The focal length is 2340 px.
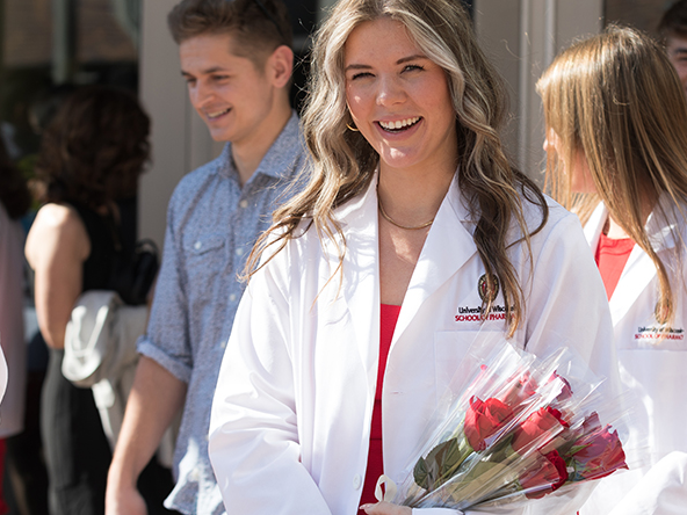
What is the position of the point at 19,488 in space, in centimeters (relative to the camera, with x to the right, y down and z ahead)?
(-140, 100, 1009)

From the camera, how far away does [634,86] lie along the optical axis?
18.9 ft

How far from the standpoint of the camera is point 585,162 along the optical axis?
5.87 metres

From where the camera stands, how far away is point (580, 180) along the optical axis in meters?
5.93

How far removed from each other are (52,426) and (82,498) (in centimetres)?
39

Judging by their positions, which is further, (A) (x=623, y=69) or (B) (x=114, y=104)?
(B) (x=114, y=104)

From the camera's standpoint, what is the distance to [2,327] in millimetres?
9460

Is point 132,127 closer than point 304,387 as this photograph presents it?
No

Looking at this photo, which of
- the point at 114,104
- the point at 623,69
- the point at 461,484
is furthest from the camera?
the point at 114,104

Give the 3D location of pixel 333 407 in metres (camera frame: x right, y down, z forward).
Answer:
(-0.02, 0.29, 4.52)

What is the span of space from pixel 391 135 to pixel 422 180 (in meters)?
0.20

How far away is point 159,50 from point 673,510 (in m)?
5.48

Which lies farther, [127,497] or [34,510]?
[34,510]

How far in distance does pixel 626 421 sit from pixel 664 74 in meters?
1.73

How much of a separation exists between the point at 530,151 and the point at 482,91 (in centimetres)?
544

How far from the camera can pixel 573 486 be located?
13.8 ft

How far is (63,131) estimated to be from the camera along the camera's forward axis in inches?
357

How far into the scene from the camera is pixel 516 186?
15.6ft

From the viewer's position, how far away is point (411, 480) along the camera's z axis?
14.0 feet

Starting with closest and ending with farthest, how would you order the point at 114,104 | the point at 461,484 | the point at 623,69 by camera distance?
the point at 461,484
the point at 623,69
the point at 114,104

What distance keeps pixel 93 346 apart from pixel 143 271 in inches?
25.7

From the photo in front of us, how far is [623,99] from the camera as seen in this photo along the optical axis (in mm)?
5744

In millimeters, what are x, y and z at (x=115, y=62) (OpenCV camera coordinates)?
(-1006, -862, 10343)
